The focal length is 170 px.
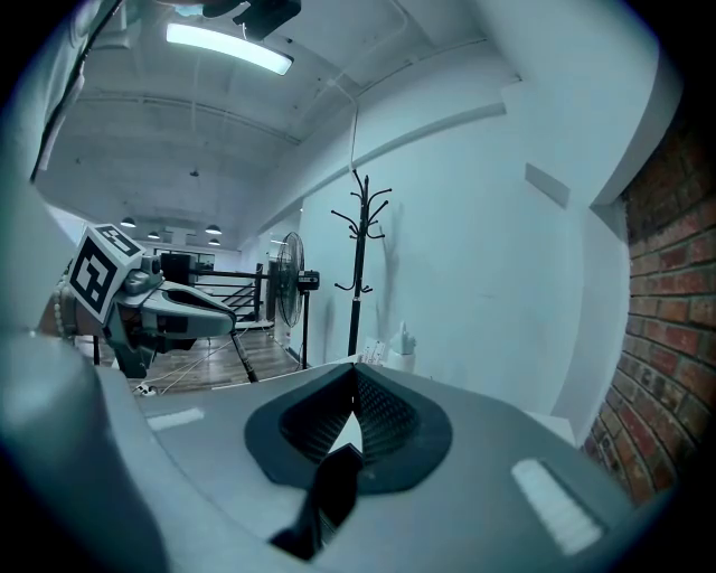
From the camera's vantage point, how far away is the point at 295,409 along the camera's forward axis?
0.053 metres

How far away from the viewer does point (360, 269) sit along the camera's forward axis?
92.8 centimetres

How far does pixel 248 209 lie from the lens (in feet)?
13.906

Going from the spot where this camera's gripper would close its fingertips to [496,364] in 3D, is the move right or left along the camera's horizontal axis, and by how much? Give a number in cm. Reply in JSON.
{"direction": "right", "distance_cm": 61.3}

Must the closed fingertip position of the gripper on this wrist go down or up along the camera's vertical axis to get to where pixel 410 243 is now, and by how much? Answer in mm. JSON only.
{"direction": "up", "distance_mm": 276}

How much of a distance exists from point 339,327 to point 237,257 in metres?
4.751

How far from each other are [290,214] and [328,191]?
1.324 meters

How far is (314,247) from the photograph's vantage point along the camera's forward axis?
1.718 meters

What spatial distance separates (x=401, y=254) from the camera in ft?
3.191

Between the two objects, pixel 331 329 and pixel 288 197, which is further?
pixel 288 197

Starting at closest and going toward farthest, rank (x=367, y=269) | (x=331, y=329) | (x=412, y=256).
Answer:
(x=412, y=256), (x=367, y=269), (x=331, y=329)

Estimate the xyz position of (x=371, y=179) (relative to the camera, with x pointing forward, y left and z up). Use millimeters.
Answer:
(1164, -135, 778)

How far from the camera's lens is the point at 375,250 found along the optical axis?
3.686 feet

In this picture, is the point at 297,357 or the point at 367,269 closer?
the point at 367,269

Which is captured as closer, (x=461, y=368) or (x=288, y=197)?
(x=461, y=368)

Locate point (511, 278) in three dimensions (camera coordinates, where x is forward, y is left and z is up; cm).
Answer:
(54.8, -64.9, 1.7)

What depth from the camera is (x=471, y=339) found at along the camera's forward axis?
2.139 feet

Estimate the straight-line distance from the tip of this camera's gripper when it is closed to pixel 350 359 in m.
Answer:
0.591

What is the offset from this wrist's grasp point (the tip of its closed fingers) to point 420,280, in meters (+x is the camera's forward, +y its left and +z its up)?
(0.765, -0.360, 0.063)

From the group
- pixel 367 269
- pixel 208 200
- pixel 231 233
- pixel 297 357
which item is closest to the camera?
pixel 367 269

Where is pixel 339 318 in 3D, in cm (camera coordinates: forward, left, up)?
(136.6, 12.1, -29.7)

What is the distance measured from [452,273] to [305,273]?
0.991 meters

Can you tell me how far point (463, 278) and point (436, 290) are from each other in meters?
0.145

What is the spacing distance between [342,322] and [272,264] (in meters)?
2.365

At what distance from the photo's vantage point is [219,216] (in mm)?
4474

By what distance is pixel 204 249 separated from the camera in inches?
160.87

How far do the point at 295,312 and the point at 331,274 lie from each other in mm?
446
